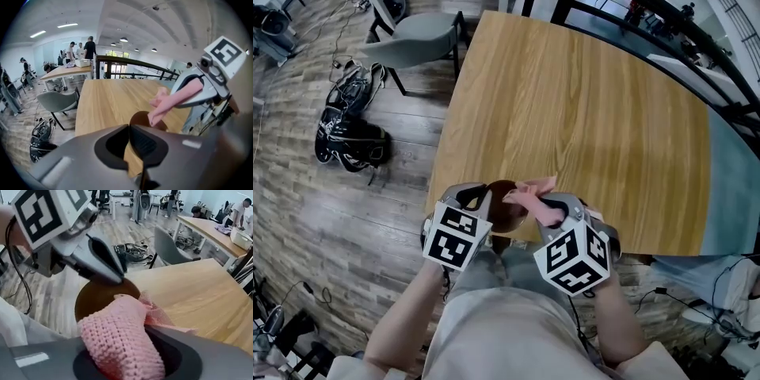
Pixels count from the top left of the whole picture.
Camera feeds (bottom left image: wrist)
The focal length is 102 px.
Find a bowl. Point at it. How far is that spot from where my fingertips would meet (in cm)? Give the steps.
Where the fingertips would meet: at (134, 321), depth: about 10.7 cm
Bowl: at (94, 297), depth: about 18.4 cm
Ahead = object depth - fingertip depth = 18.4 - 10.7 = 7.7 cm
Right of the fingertips: about -8.1 cm
Down from the fingertips: about -0.6 cm
Distance = sqrt(ahead^2 + right^2 + down^2) = sqrt(7.7^2 + (-8.1)^2 + (-0.6)^2) = 11.2 cm
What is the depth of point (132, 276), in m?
0.435
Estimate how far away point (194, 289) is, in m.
0.422
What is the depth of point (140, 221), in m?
3.251
